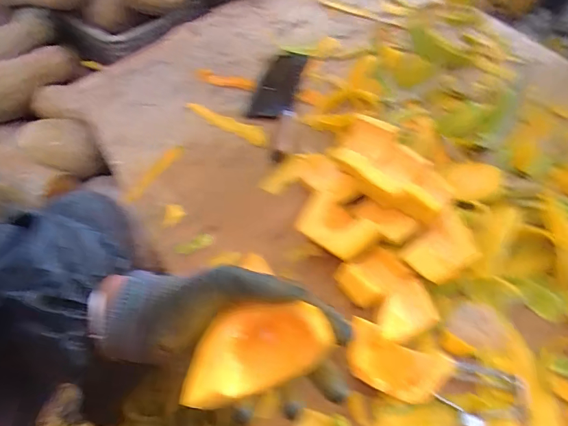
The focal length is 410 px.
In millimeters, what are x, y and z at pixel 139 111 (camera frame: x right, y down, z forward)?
(-250, -175, 700)

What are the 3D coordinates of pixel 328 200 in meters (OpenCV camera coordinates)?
(0.058, -0.016, 0.524)

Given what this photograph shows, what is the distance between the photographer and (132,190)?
599 millimetres

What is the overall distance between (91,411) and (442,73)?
776 mm

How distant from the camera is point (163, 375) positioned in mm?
678

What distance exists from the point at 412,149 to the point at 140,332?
43.3 cm

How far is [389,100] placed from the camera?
0.651 meters

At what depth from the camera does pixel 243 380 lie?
29.1 centimetres

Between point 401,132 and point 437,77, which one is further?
point 437,77

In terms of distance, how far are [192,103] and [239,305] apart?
458 millimetres

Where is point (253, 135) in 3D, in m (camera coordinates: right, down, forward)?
(-0.047, -0.120, 0.630)

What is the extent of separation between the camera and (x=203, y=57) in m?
0.722

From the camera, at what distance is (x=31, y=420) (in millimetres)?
405

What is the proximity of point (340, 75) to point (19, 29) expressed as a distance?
2.237 ft

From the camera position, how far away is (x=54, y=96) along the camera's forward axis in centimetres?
80.9

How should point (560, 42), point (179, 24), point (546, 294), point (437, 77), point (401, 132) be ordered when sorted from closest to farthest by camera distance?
point (546, 294), point (401, 132), point (437, 77), point (179, 24), point (560, 42)

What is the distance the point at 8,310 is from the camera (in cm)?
29.4

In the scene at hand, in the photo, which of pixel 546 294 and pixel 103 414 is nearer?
pixel 546 294

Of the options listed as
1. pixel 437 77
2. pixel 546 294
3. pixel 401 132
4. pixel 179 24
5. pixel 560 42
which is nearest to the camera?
pixel 546 294

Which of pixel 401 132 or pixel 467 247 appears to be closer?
pixel 467 247

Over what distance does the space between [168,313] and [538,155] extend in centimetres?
54.2

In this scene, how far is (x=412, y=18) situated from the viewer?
2.536 feet

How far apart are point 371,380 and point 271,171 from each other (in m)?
0.316
